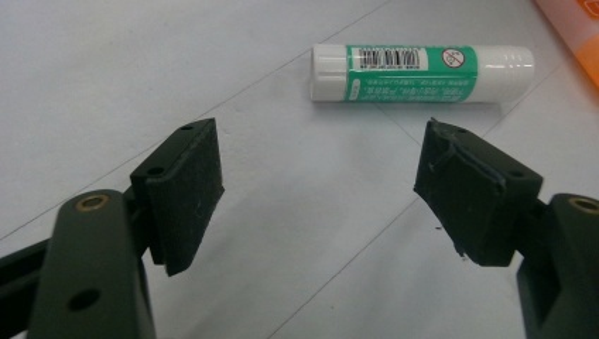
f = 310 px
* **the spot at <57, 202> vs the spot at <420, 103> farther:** The spot at <420, 103>.
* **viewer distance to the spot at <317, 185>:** 133 millimetres.
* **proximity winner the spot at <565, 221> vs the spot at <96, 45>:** The spot at <565, 221>.
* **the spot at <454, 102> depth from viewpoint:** 143 millimetres.
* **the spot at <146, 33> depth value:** 165 millimetres.
